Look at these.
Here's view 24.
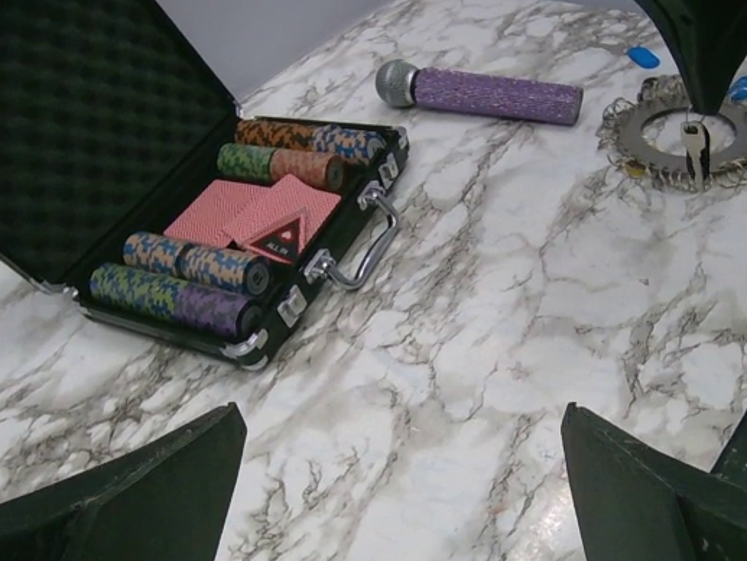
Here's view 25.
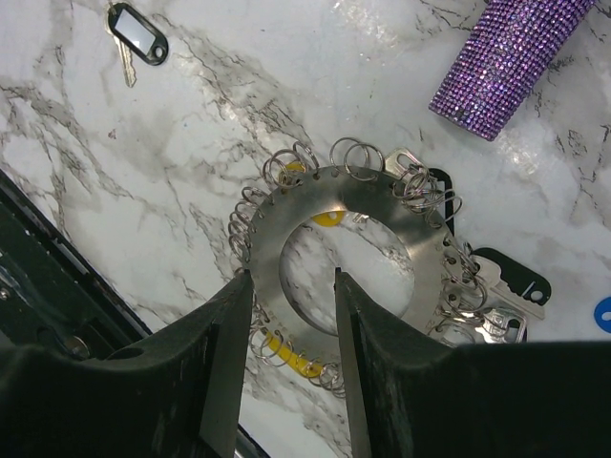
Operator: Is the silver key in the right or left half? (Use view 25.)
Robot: right
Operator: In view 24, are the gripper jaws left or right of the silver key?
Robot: left
